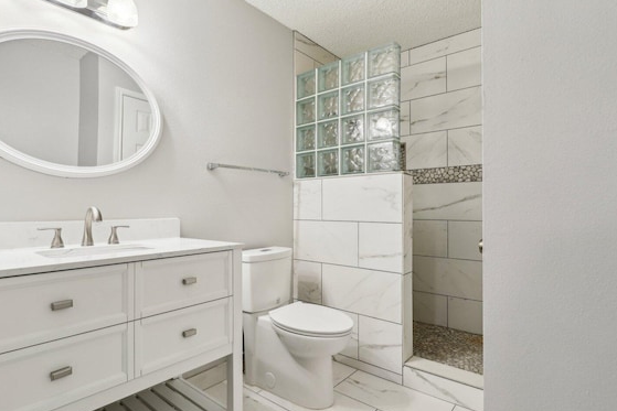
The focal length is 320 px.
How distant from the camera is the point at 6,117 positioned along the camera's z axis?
125cm

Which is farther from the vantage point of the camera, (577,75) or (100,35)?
(100,35)

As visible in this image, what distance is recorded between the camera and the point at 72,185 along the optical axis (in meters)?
1.39

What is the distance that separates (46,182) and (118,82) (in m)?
0.57

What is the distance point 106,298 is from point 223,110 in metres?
1.34

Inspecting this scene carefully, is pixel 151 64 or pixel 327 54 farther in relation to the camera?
pixel 327 54

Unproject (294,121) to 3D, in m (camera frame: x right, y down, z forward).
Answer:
(-0.11, -0.66, 2.53)

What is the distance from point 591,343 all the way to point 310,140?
7.07 feet

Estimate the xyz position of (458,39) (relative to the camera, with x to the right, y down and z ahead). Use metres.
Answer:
(1.18, -1.31, 2.55)

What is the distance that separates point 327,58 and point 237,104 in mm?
1157

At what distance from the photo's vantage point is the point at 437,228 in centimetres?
263

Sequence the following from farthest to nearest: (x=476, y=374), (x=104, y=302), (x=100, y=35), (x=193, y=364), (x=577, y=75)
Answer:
(x=476, y=374), (x=100, y=35), (x=193, y=364), (x=104, y=302), (x=577, y=75)

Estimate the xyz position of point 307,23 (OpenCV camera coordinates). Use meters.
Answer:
(-0.01, -1.35, 2.40)

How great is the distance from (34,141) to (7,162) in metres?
0.13

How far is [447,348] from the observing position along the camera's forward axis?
216cm

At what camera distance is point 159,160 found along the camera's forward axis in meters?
1.69

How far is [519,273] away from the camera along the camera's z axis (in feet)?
1.79

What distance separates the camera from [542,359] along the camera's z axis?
522mm

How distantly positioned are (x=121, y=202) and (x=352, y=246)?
4.49 feet

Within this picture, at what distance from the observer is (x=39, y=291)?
0.86m

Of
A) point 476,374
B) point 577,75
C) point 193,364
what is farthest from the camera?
point 476,374

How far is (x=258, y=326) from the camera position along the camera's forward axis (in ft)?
6.12

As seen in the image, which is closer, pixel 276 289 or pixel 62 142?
pixel 62 142
